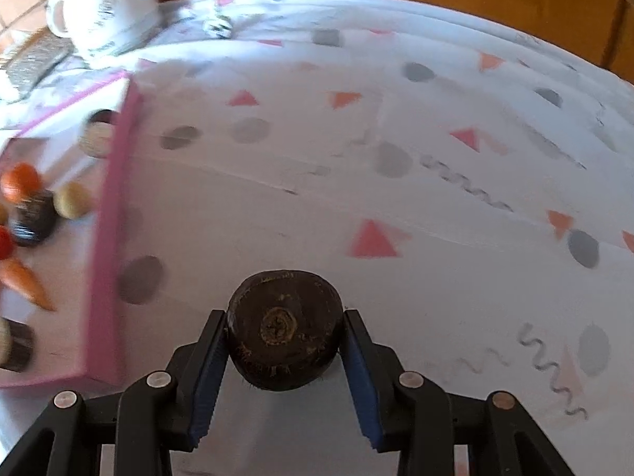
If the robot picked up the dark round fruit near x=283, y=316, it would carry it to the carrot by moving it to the left in the frame.
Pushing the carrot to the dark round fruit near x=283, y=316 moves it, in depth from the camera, closer
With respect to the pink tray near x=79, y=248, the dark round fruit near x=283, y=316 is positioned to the right in the frame.
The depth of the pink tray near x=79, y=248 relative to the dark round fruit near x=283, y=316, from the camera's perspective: farther.
